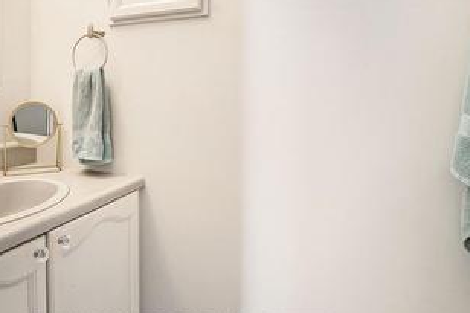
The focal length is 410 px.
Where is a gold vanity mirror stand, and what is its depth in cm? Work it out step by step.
Pixel: (32, 135)
Edges: (29, 173), (35, 101)
Size in pixels = √((35 - 29)² + (173 - 101)²) = 72 px
Physical size ≈ 20.7 cm
Distance = focal length · physical size / size in pixels = 410 · 20.7 / 72 = 117.9 cm
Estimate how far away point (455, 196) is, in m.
0.803
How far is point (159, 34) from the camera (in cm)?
104.8
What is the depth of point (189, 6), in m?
0.987
